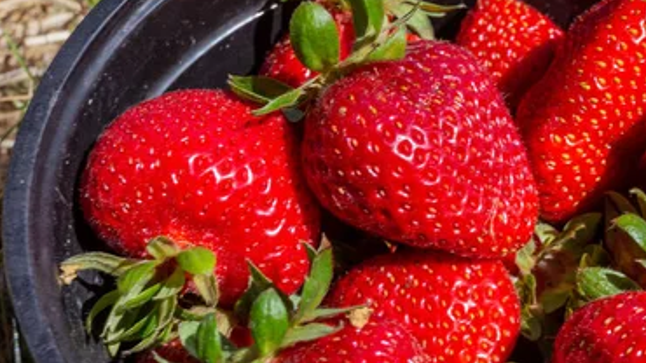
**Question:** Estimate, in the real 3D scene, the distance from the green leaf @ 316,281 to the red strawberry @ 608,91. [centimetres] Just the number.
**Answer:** 7.0

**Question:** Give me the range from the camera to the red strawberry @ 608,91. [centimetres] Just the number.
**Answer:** 31.6

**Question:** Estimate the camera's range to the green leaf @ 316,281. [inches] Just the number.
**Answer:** 11.0

